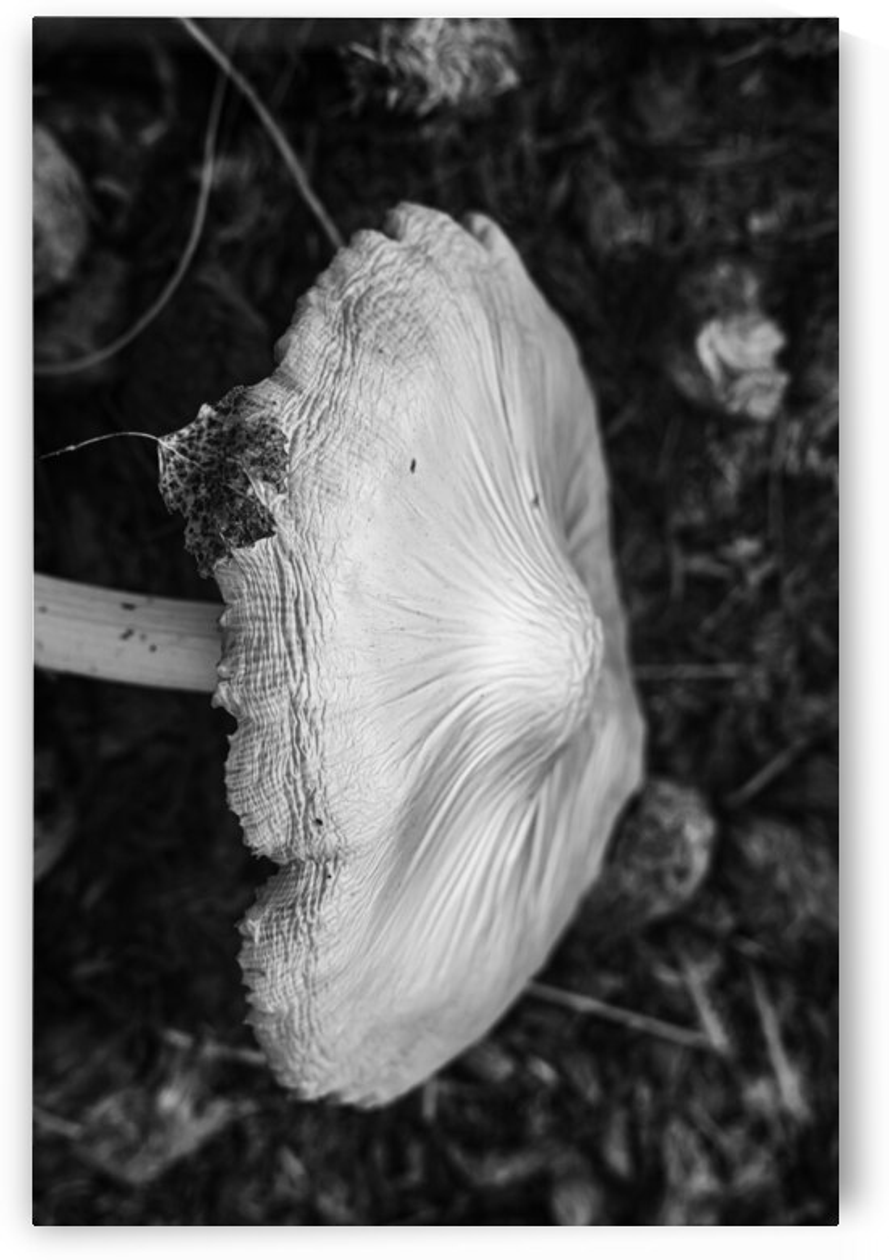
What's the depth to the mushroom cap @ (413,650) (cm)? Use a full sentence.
The distance from the camera to the mushroom cap @ (413,650) is 20 cm.

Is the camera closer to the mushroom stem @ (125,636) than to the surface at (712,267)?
Yes.

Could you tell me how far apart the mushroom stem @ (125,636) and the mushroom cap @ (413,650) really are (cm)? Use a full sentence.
The mushroom stem @ (125,636) and the mushroom cap @ (413,650) sit about 4 cm from each other.

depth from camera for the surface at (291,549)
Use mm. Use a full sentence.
Measured from the camera, the surface at (291,549) is 188 mm away.

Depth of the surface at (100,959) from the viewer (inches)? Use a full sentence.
Relative to the camera, the surface at (100,959) sits at a depth of 10 in.

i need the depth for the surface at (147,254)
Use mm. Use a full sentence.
The camera is separated from the surface at (147,254) by 253 mm.

